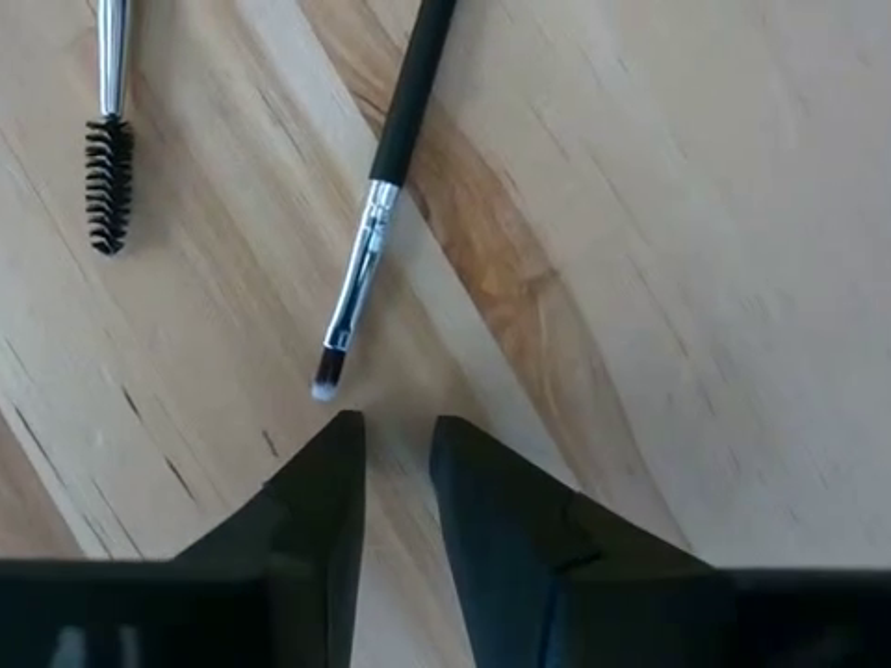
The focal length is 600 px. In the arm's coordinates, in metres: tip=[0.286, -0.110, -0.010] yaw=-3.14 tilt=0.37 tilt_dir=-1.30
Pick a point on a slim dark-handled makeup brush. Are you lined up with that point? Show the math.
Slim dark-handled makeup brush: pixel (420, 64)
Going straight down, the gripper lands at: (412, 444)
Offset right in the picture ≈ 0.001 m
Offset up in the picture ≈ 0.064 m
Picture right, in the arm's axes = (cos(yaw), sin(yaw)) = (cos(-3.14), sin(-3.14)) = (-1.000, -0.002)
Picture up, in the arm's axes = (-sin(yaw), cos(yaw)) = (0.002, -1.000)
Move = offset right × picture right + offset up × picture up = 0.001 × (-1.000, -0.002) + 0.064 × (0.002, -1.000) = (-0.001, -0.064) m
New position = tip + move = (0.286, -0.110) + (-0.001, -0.064) = (0.285, -0.174) m
Distance to move = √((-0.001)² + (-0.064)²) = 0.064 m
Lined up (within 0.02 m)? 0.064 ≥ 0.02, so no
